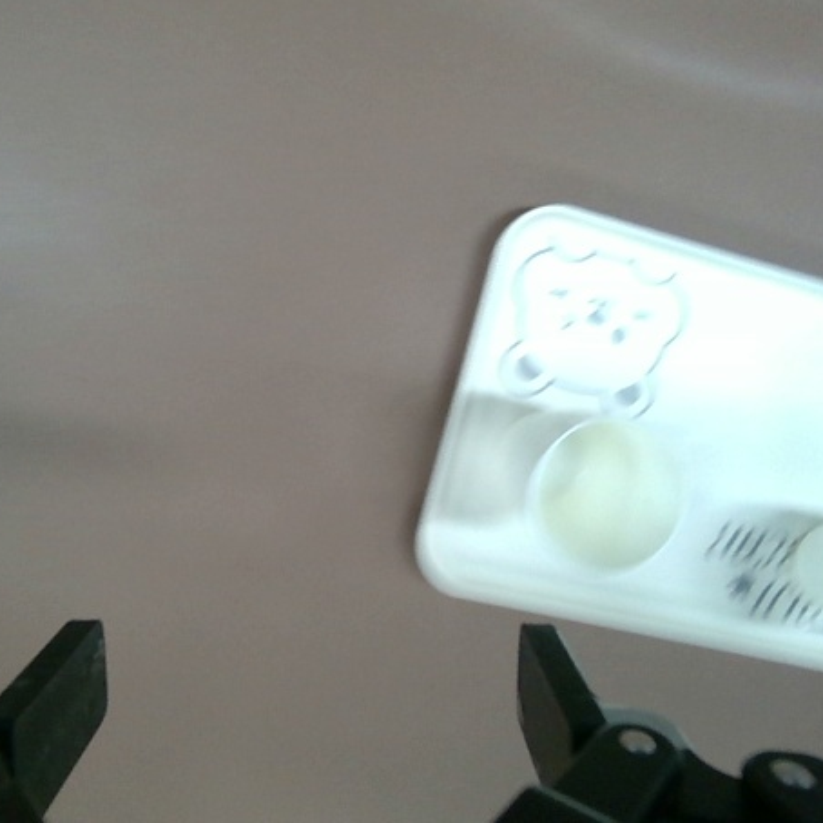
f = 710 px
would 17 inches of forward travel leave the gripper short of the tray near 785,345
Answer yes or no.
No

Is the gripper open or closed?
The gripper is open, with its two fingers spread apart.

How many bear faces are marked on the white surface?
There is one bear face.

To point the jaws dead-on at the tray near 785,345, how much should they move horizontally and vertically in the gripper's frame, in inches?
Right 10.3 inches, up 2.8 inches

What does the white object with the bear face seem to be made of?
It seems to be made of plastic.

